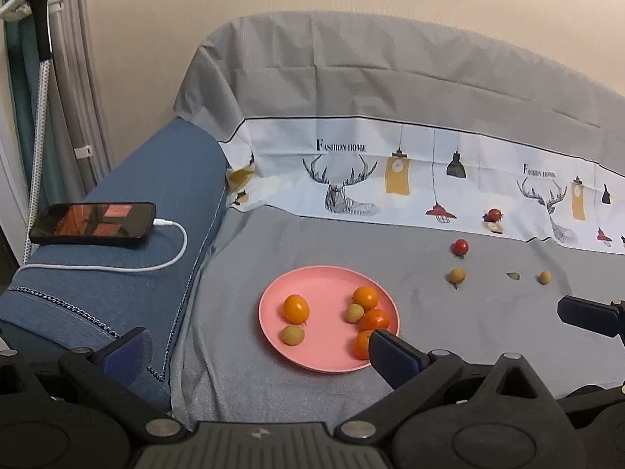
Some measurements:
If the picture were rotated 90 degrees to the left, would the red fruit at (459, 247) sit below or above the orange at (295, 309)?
above
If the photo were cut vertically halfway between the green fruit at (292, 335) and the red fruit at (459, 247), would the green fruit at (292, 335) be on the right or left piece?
left
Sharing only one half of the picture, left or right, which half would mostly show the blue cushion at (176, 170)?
left
